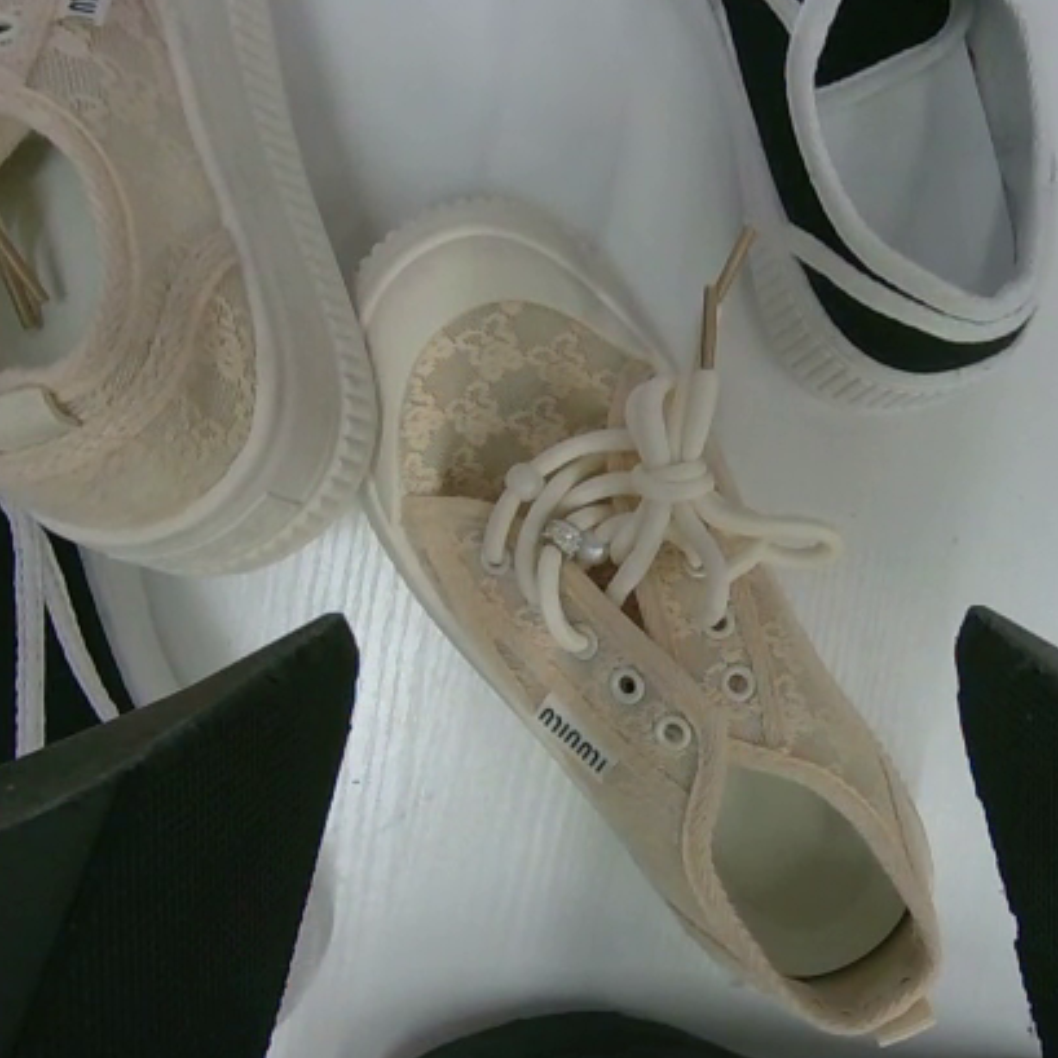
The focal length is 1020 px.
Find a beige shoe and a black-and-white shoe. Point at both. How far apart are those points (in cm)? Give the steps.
Beige shoe: pixel (601, 580), depth ≈ 25.7 cm
Black-and-white shoe: pixel (893, 159), depth ≈ 29.4 cm
Gap across the image ≈ 14.5 cm
Depth gap = 29.4 - 25.7 = 3.7 cm
Total distance = √(gap across the image² + depth gap²) = √(14.5² + 3.7²) = 15.0 cm
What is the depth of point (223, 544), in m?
0.226
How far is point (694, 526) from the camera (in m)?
0.239
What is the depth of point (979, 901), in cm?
33.6
